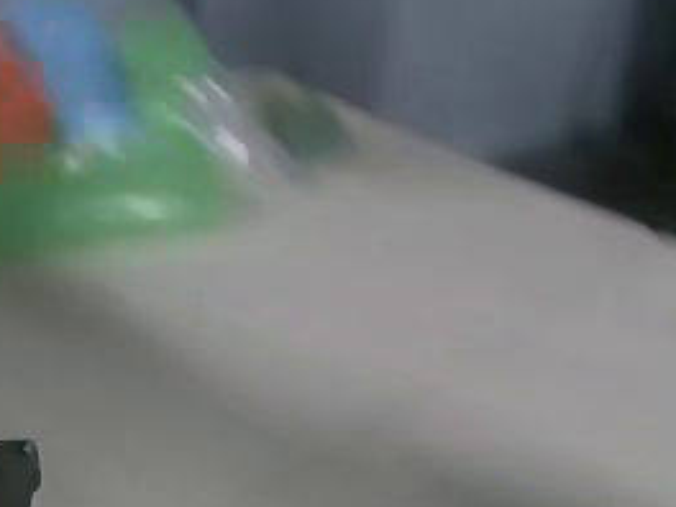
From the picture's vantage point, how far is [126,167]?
62.1 cm

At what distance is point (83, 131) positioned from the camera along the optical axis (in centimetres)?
62.6

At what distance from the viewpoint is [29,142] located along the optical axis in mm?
609

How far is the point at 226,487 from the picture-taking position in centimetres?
42.9

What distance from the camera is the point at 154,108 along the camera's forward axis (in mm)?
648

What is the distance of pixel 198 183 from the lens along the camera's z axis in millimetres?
642

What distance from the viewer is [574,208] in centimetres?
78.6
